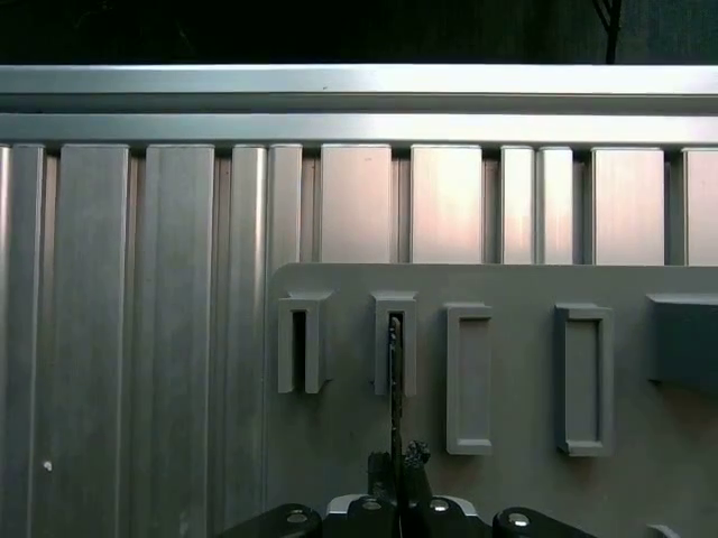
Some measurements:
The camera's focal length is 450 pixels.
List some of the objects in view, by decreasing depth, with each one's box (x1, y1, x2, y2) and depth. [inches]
1. gray plastic board: [265, 265, 718, 537]; 7.3 in
2. dark gray block: [445, 304, 491, 455]; 7.0 in
3. dark gray block: [554, 304, 614, 456]; 7.0 in
4. dark gray block: [277, 291, 331, 393]; 6.7 in
5. dark gray block: [374, 291, 416, 397]; 6.7 in
6. dark gray block: [651, 295, 718, 395]; 6.5 in

